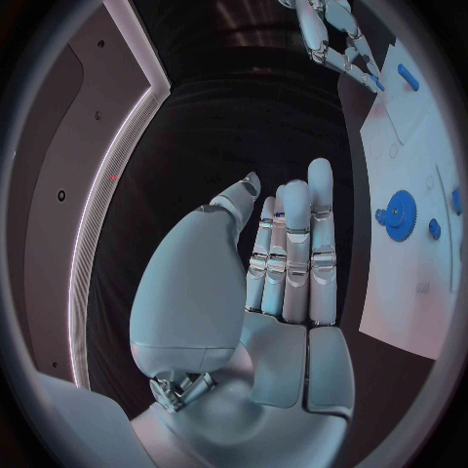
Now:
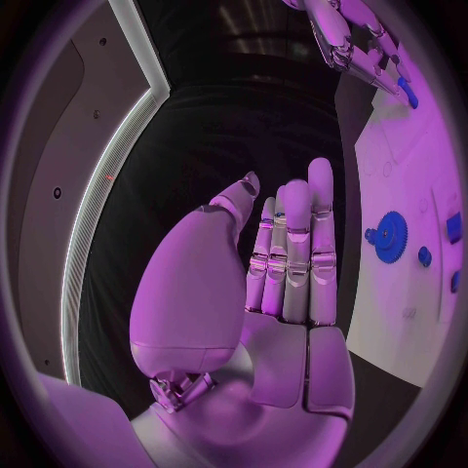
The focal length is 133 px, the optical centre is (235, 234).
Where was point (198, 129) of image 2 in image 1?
[201, 124]
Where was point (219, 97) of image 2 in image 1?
[221, 91]
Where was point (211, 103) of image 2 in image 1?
[212, 98]
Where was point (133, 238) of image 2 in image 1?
[139, 236]
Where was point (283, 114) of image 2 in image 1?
[285, 105]
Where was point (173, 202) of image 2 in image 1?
[178, 197]
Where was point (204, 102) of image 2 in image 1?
[205, 98]
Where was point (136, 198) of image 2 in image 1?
[140, 196]
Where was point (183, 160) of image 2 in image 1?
[187, 155]
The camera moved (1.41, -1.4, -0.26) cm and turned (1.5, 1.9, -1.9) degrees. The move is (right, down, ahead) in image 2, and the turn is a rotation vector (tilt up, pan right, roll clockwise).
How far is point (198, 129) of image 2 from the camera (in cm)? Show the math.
Same point in image 1: (201, 124)
Lens distortion: too large to triangulate
Estimated depth: about 80.1 cm
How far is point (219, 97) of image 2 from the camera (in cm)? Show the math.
Same point in image 1: (221, 91)
Lens distortion: small
Corrected for the turn = (221, 91) rotated by (-1.5, -1.9, 1.9) degrees = (222, 97)
Shift in x = 222 - 219 = 3 px, too small to triangulate
Estimated depth: about 86.1 cm
